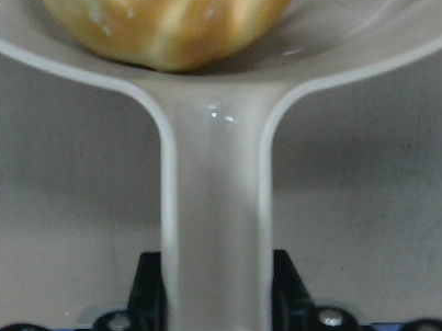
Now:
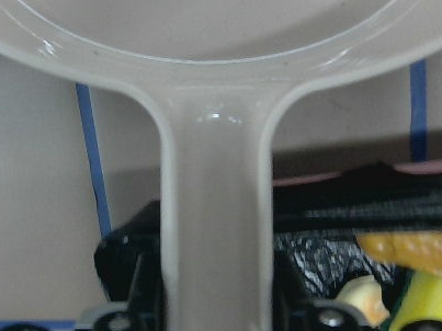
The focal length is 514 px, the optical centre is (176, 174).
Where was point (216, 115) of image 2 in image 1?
moved
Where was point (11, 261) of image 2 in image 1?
out of view
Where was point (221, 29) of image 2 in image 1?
out of view
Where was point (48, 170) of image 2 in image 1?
out of view
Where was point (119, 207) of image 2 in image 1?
out of view
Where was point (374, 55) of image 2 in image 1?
moved
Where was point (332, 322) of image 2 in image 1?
on the gripper
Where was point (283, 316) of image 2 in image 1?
on the gripper
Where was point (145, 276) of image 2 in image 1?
on the gripper
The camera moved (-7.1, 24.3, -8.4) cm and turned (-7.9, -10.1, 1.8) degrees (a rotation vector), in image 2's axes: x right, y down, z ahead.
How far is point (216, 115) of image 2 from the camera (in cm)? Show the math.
In image 1: it moved, so can't triangulate
Depth ≈ 14.3 cm
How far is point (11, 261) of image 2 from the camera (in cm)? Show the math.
In image 1: out of view, so can't triangulate
Depth ≈ 47.0 cm
